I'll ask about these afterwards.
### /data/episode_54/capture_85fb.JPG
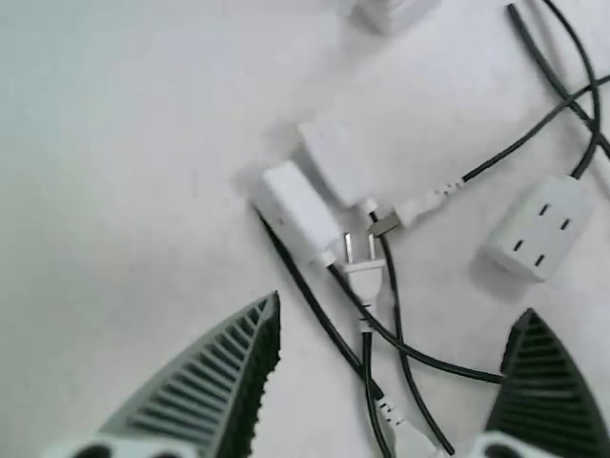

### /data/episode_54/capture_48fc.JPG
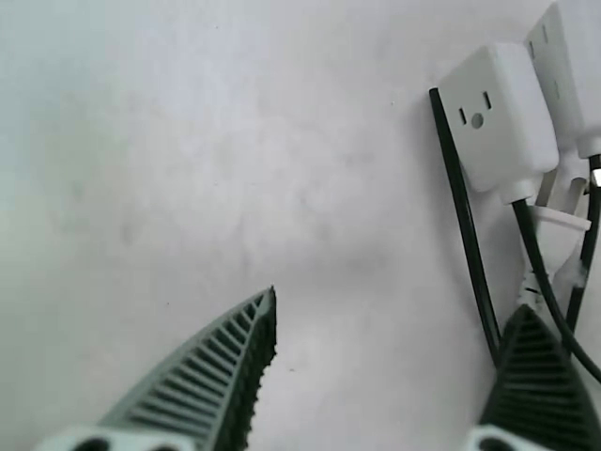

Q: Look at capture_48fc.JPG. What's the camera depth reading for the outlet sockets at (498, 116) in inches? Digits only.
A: 5.4
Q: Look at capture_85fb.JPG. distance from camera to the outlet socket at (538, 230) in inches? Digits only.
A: 7.9
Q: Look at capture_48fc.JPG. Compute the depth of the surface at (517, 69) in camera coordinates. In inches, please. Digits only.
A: 5.4
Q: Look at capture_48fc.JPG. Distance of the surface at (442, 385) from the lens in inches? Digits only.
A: 5.9
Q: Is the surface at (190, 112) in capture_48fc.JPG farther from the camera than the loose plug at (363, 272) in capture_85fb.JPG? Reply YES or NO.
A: NO.
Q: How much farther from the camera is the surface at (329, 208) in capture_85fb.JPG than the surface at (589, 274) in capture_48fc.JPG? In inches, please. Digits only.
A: 2.5
